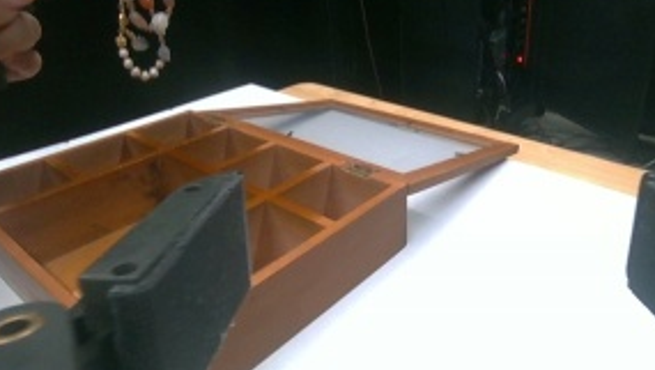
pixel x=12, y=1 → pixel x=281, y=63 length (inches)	51.8
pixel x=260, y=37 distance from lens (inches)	59.1
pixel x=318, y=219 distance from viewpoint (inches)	12.1
